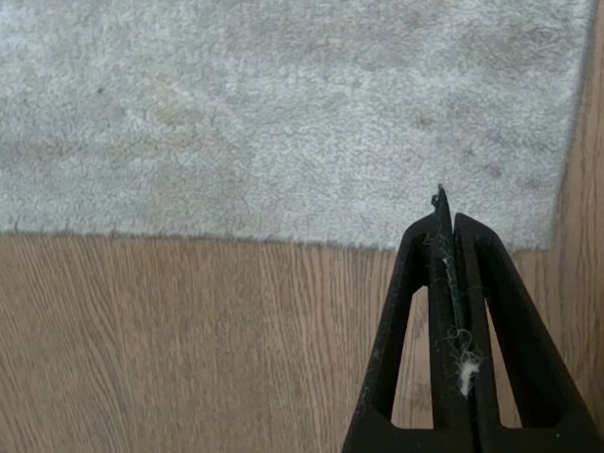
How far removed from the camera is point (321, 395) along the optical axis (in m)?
0.554

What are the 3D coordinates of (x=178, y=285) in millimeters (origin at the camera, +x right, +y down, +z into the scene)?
(-98, 50, 534)

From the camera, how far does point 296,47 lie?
445mm

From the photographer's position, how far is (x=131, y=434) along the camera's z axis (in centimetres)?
60.2

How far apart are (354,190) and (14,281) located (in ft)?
0.985

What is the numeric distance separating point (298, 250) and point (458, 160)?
0.146 meters

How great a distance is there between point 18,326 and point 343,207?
12.24 inches

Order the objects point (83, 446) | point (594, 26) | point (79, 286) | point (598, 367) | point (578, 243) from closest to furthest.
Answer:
1. point (594, 26)
2. point (578, 243)
3. point (598, 367)
4. point (79, 286)
5. point (83, 446)

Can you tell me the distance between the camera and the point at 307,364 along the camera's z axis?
0.544 metres

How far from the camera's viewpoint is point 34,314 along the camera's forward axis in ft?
1.870

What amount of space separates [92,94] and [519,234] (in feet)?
1.068

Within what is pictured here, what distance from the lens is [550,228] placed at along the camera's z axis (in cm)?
45.8

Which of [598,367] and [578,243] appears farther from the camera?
[598,367]

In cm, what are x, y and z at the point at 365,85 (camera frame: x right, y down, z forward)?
(4.6, -9.7, 44.3)

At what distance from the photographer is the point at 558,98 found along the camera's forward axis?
423 millimetres

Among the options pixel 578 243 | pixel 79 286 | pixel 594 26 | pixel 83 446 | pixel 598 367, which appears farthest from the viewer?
pixel 83 446

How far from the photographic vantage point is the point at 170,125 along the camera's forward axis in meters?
0.478

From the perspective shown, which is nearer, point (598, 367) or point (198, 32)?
point (198, 32)

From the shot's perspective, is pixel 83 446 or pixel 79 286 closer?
pixel 79 286

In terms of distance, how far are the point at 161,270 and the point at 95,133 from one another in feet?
0.381

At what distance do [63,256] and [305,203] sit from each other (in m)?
0.209

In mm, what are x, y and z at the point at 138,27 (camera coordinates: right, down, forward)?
(-108, -134, 459)

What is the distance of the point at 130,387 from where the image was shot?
1.905 feet
